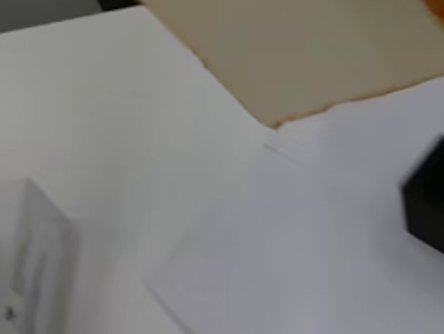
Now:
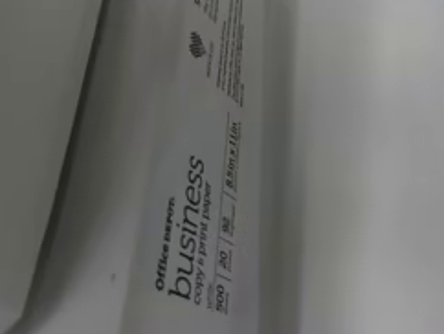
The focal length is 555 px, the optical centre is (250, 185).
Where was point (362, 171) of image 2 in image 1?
out of view
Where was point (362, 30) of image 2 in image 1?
[105, 300]
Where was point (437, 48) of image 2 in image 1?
[134, 320]
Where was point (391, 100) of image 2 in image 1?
out of view
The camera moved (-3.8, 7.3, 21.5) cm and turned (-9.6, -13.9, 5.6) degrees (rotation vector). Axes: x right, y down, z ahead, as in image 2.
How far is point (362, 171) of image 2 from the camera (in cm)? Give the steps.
In image 1: out of view, so can't triangulate
Estimated depth ≈ 17.6 cm
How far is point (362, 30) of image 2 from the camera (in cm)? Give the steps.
In image 1: (105, 300)
Lens distortion: small
Corrected for the turn = (105, 300) rotated by (9.6, 13.9, -5.6) degrees = (251, 210)
Parallax in y = 210 − 30 = 180 px
Pixels from centre = 210 − 185 = 25 px
Depth = (focal length × move down − pixels from centre × move ahead) ÷ parallax = (555 × 7.3 − 25 × 21.5) ÷ 180 = (4051.5 − 537.5) ÷ 180 = 3514 ÷ 180 = 19.5 cm
